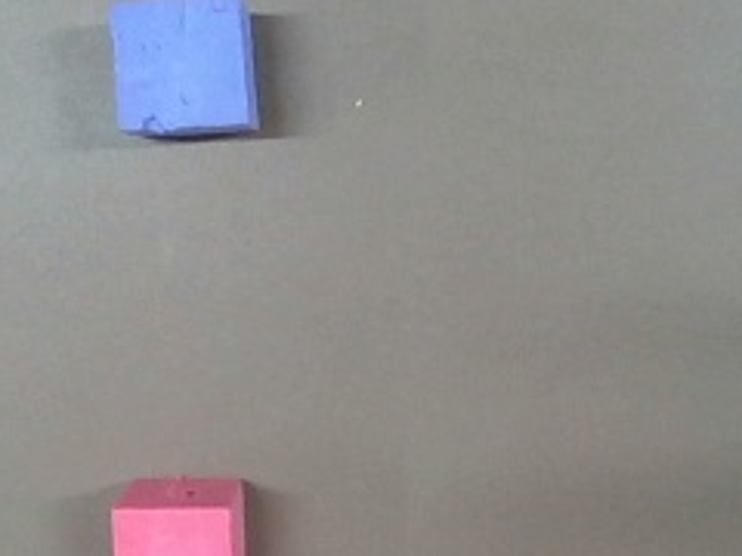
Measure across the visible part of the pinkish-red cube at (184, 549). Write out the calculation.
True size ≈ 6.7 cm
Edge pixels: (112, 549), (245, 549)
Size in the image = 245 − 112 = 133 px
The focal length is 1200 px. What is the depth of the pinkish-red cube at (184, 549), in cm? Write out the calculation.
Depth = focal length × true size / size in the image = 1200 × 6.7 / 133 = 60.5 cm
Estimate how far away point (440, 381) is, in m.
0.64
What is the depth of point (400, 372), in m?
0.64
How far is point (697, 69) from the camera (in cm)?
60.1
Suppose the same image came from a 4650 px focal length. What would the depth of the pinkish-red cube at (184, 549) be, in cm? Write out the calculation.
Depth = focal length × true size / size in the image = 4650 × 6.7 / 133 = 234.2 cm
